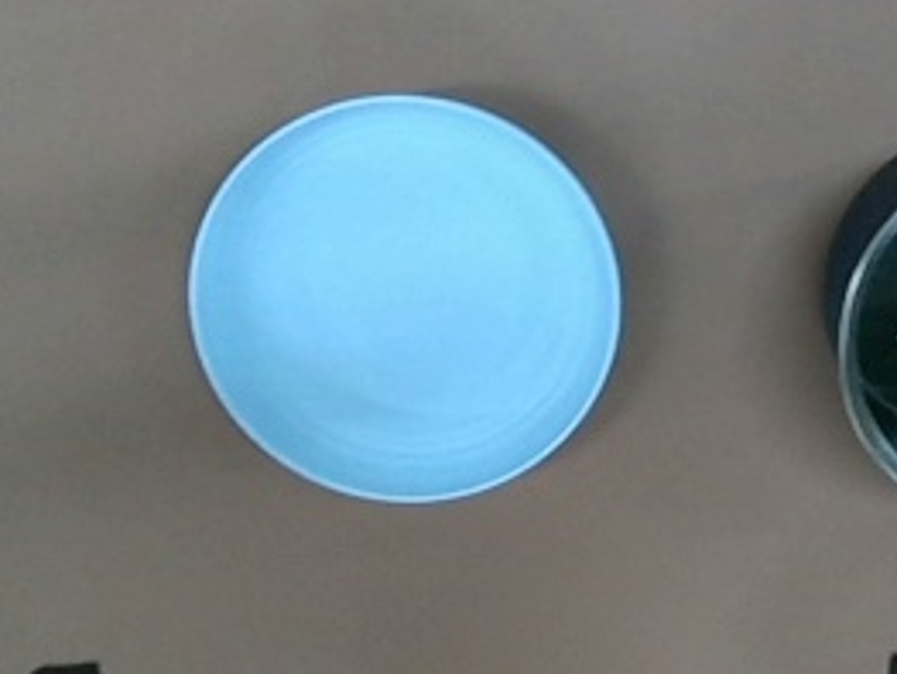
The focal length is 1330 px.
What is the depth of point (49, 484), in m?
0.67
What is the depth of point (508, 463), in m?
0.64
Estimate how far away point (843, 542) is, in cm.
66.7
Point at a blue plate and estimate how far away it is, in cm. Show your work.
Position in the image: (409, 299)
Endpoints: (190, 299), (617, 299)
Size in pixels = 617 - 190 = 427 px
Real size ≈ 20.1 cm
Distance from the camera = focal length × real size / size in pixels = 1330 × 20.1 / 427 = 62.6 cm
